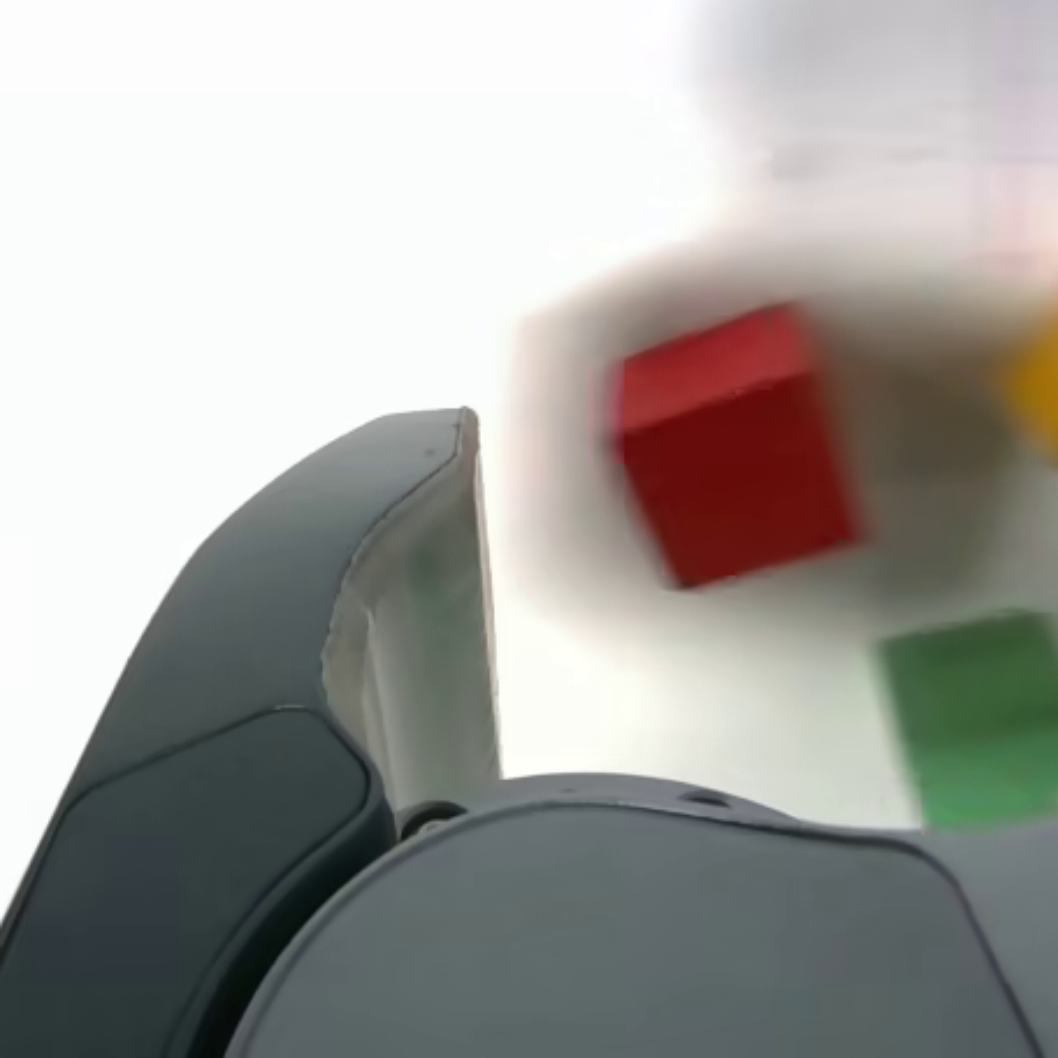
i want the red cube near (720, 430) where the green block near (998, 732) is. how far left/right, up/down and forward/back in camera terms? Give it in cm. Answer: Right 6.7 centimeters, then down 6.4 centimeters, then forward 2.2 centimeters
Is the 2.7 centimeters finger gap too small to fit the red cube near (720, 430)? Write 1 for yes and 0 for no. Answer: 1
